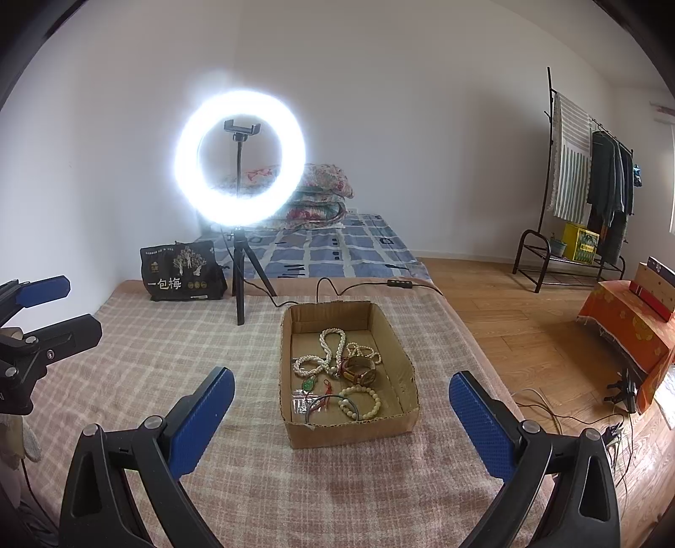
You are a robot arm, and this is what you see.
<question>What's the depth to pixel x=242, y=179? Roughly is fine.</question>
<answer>approximately 1097mm</answer>
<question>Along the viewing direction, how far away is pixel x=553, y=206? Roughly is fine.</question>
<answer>approximately 1279mm</answer>
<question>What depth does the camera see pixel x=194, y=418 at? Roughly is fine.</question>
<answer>approximately 71mm</answer>
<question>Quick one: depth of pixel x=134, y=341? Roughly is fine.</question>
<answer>approximately 426mm</answer>
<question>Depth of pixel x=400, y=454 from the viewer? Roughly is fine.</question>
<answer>approximately 276mm</answer>
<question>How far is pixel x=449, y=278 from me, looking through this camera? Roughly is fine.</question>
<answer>approximately 1561mm</answer>
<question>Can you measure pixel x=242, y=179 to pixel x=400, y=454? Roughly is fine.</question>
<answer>approximately 1234mm</answer>
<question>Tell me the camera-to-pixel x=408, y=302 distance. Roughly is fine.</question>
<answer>approximately 618mm</answer>
